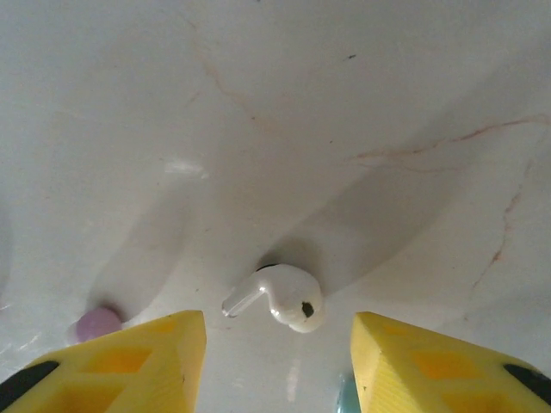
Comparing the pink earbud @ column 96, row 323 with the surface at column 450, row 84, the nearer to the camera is the surface at column 450, row 84.
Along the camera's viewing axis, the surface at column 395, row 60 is 65mm out.
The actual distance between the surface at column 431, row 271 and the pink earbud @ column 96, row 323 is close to 113mm.
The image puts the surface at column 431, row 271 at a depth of 90mm.
